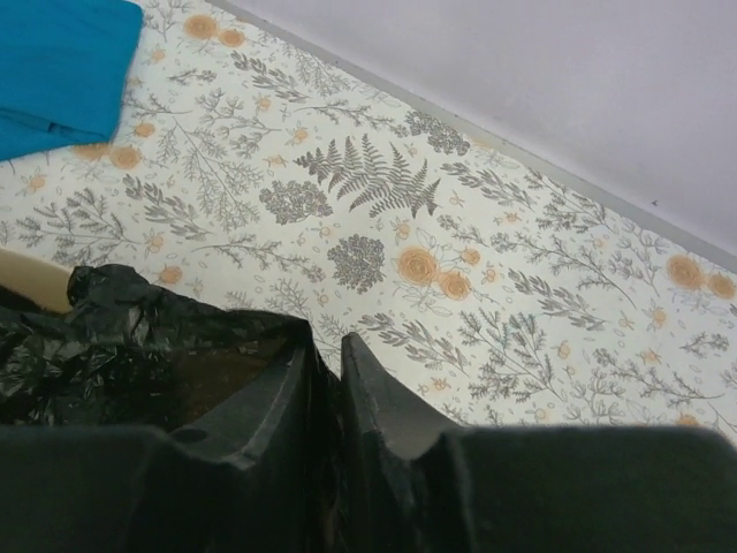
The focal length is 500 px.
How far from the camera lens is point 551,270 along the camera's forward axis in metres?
0.53

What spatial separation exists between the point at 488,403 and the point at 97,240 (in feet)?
1.30

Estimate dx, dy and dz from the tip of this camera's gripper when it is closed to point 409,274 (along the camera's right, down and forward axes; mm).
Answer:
(52, -22, 348)

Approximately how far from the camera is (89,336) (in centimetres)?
12.9

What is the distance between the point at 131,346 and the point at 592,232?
52.7cm

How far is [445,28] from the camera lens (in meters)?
0.51

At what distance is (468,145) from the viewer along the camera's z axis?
1.881 ft

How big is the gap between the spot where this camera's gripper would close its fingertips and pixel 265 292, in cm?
32.5

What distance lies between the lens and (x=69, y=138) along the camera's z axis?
0.48 metres

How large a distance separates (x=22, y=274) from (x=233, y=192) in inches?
13.32

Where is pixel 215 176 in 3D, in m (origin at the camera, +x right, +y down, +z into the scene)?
(-0.158, -0.103, 0.503)

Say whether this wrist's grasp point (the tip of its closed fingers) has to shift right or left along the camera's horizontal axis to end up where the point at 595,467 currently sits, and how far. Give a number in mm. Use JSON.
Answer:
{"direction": "right", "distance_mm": 28}

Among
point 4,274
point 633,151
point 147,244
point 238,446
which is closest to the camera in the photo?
point 238,446

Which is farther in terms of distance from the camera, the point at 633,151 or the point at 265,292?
the point at 633,151

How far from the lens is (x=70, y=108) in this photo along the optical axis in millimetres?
484

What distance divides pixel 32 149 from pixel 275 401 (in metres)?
0.52

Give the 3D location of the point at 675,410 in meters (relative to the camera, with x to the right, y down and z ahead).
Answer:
(0.287, 0.126, 0.488)

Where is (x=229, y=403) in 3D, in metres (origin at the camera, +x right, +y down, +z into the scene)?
(-0.026, 0.023, 0.089)

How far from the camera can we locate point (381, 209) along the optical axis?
0.52 meters

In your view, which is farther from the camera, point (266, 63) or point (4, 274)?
point (266, 63)

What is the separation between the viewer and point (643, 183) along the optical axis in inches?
22.05

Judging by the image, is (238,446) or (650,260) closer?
(238,446)

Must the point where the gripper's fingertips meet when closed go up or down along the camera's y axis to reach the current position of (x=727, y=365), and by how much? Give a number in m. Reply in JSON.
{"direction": "down", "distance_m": 0.069}

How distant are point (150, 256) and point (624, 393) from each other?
46.6 cm

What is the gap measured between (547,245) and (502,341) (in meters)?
0.12

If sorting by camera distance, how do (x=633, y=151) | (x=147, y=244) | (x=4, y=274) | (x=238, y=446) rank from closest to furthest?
(x=238, y=446) → (x=4, y=274) → (x=147, y=244) → (x=633, y=151)

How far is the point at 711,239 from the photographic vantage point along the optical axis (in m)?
0.57
